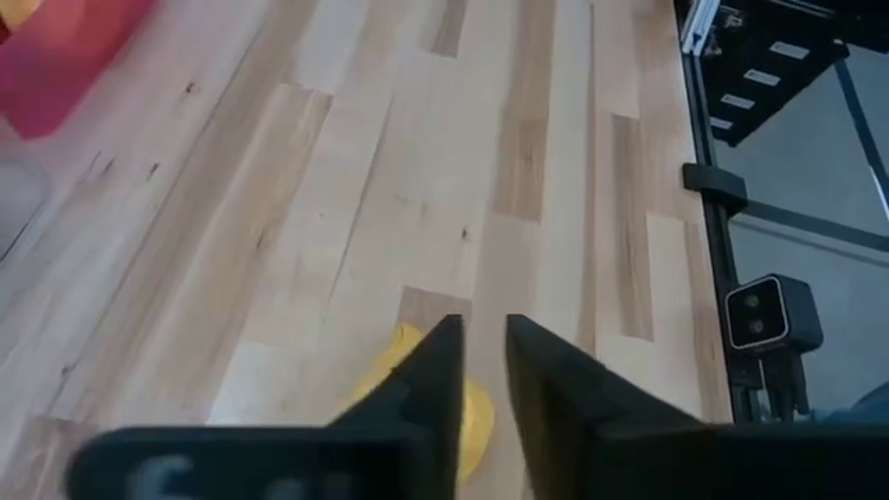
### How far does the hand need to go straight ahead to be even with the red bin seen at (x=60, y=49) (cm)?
Around 21.1 centimeters.

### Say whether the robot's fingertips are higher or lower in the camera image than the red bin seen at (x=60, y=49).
Lower.

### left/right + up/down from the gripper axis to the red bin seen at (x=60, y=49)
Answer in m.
0.255 meters to the left, 0.081 meters up.

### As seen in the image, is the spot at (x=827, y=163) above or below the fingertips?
Above.

